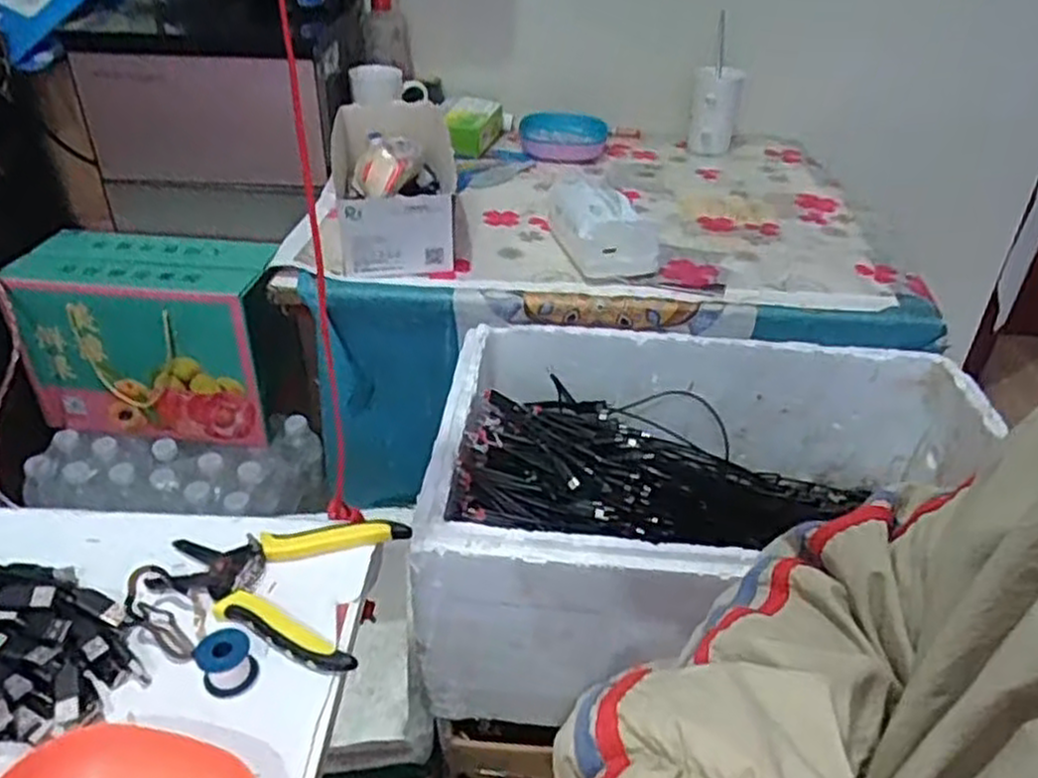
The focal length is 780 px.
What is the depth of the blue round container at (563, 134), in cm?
124.0
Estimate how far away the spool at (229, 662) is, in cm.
45.8
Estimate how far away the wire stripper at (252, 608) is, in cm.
51.8
